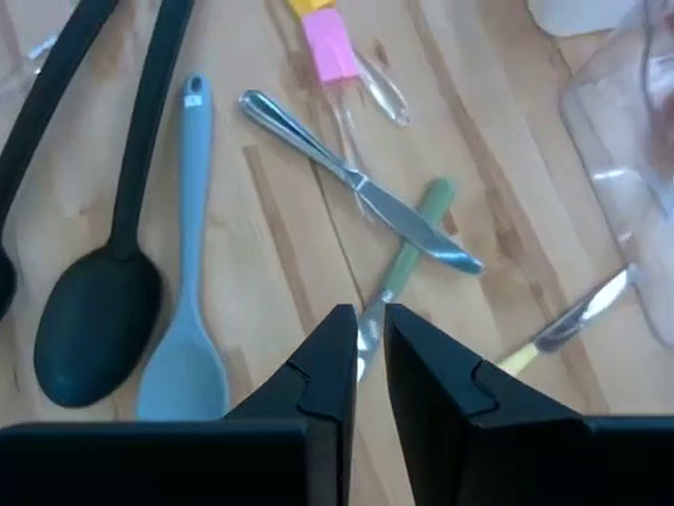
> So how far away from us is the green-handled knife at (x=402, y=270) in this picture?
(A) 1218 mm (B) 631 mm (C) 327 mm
C
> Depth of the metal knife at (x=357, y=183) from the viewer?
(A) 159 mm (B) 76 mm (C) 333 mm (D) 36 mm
C
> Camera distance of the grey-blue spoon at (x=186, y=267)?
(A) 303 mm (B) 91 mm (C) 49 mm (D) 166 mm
A
